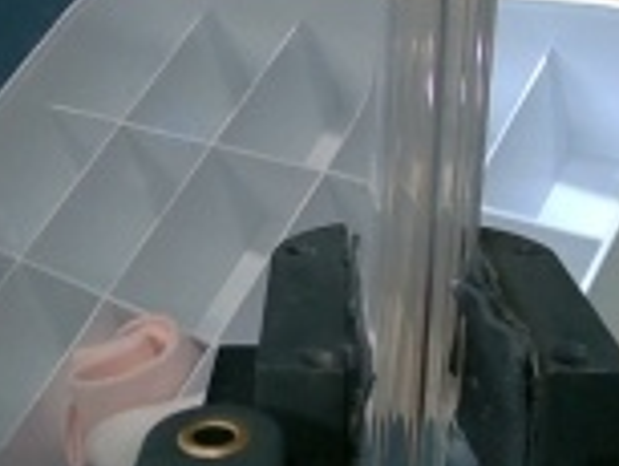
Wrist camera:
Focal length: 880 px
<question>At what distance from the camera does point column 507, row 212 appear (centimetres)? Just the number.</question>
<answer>33.2</answer>
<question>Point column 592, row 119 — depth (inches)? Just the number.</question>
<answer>13.4</answer>
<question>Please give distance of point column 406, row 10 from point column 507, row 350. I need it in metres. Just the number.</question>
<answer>0.038</answer>
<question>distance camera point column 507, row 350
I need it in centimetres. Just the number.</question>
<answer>8.0</answer>
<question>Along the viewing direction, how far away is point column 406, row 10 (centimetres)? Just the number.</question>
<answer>9.4</answer>
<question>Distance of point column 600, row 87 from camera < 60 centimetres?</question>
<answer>yep</answer>
